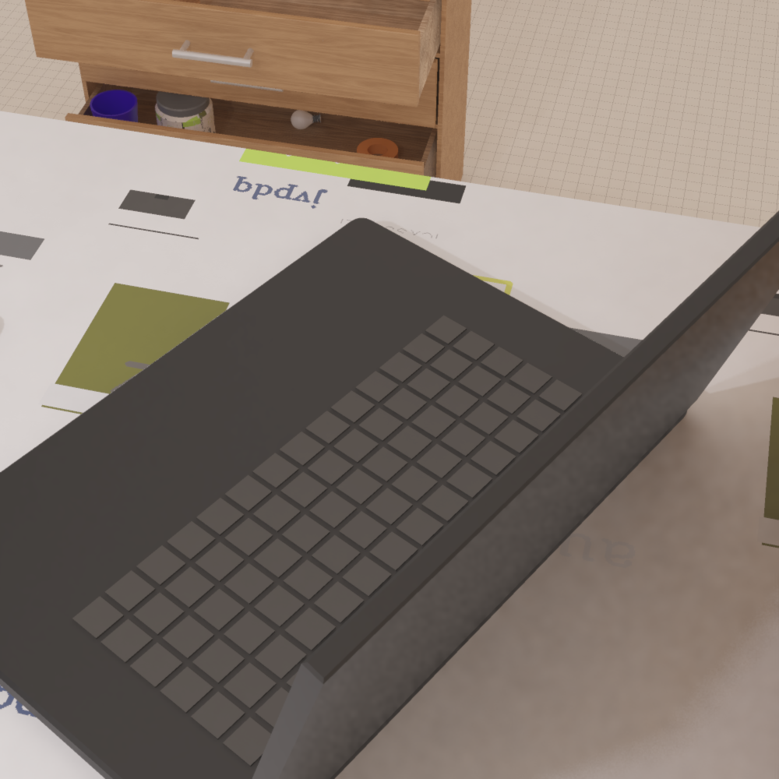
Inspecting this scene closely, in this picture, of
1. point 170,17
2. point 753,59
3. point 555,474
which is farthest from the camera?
point 753,59

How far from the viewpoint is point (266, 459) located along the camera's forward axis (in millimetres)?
673

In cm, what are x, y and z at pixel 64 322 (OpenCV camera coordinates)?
(-18.2, -3.7, 76.1)

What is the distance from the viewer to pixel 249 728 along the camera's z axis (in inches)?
22.37

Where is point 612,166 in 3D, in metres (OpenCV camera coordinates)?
(0.390, -0.390, 2.382)

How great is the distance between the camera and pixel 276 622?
23.84 inches

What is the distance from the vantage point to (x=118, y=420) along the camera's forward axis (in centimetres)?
69.2

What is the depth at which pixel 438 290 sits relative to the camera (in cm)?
76.3

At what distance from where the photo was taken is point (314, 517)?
648mm

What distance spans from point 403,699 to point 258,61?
1.421m

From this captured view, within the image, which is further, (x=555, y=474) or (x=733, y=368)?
(x=733, y=368)

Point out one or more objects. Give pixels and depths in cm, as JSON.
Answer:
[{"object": "laptop", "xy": [321, 501], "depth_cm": 65.4}]

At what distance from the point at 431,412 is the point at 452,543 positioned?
12.23 inches

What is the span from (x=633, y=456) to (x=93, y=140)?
1.431 ft

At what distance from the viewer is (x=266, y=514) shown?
648mm

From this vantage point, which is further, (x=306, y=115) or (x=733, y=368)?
(x=306, y=115)

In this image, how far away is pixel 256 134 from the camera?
2.222 m

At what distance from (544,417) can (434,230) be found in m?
0.174
